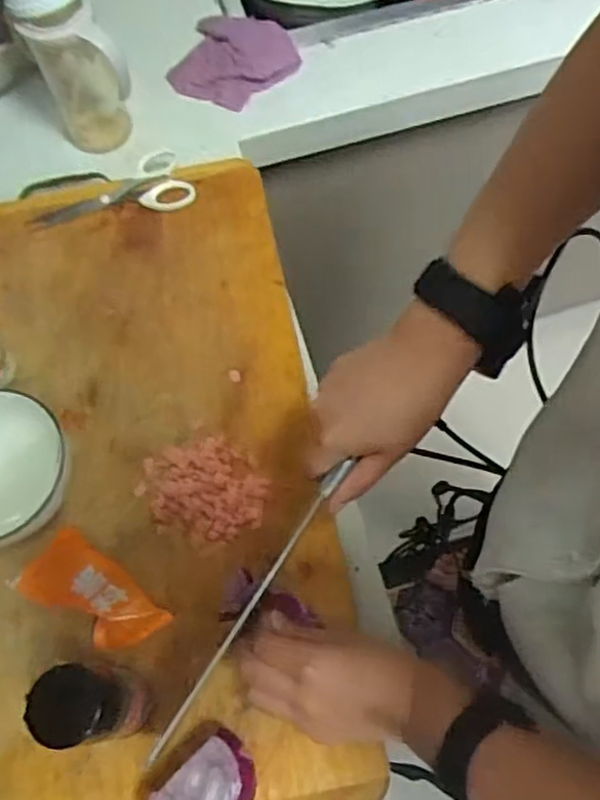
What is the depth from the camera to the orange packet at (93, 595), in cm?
50.8
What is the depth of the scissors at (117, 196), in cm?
65.6
